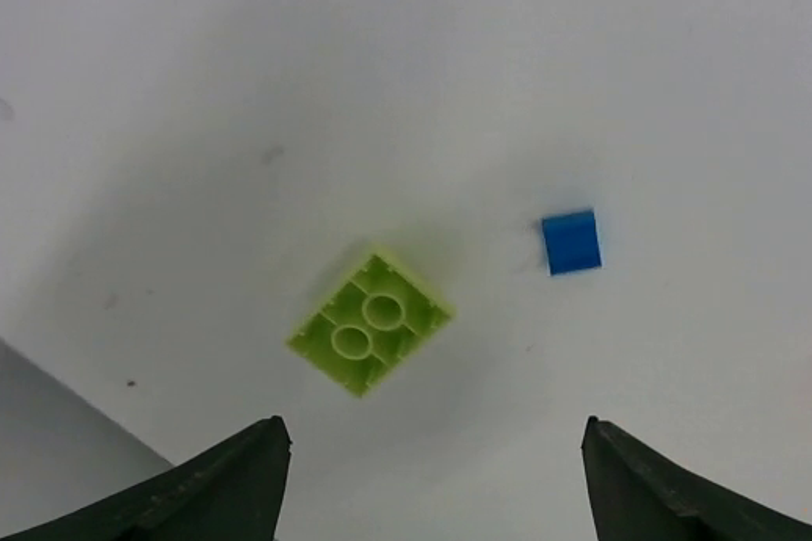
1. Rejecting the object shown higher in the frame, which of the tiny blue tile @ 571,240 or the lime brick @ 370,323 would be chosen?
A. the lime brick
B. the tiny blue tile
A
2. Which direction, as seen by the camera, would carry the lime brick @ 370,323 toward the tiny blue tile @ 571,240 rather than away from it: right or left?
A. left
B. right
B
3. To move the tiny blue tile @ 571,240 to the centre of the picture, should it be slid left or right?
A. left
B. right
A
